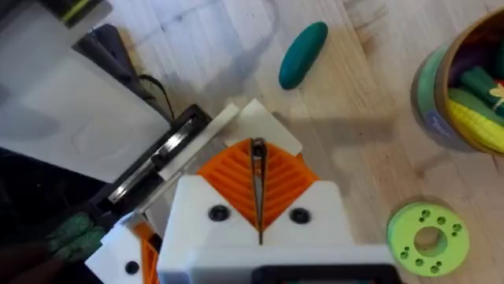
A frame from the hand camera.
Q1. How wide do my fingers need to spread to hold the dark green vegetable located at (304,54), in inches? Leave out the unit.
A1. 1.4

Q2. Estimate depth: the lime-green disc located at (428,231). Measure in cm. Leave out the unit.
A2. 36.2

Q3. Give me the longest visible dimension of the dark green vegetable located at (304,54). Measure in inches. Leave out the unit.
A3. 3.6

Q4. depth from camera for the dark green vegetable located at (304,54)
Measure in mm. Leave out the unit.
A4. 341

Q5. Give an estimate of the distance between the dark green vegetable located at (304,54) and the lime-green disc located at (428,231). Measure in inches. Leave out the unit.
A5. 10.6

